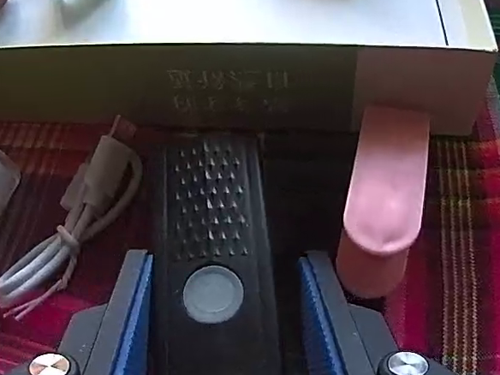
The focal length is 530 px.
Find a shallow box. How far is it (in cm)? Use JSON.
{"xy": [241, 20], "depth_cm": 18.9}
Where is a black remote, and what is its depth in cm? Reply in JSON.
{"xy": [217, 345], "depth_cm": 10.0}
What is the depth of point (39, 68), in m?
0.146
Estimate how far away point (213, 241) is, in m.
0.113
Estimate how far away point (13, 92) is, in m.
0.157
